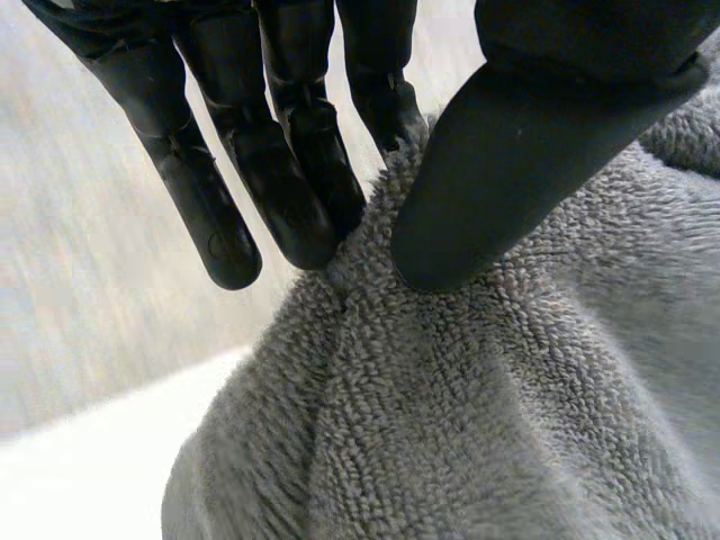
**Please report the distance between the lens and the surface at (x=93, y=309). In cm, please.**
Roughly 58.3 cm

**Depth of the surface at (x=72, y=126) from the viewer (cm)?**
Roughly 54.9 cm

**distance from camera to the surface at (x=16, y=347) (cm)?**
Roughly 55.2 cm

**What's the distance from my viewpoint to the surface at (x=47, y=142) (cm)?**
Roughly 54.1 cm

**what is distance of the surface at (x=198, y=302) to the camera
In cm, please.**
Roughly 63.8 cm

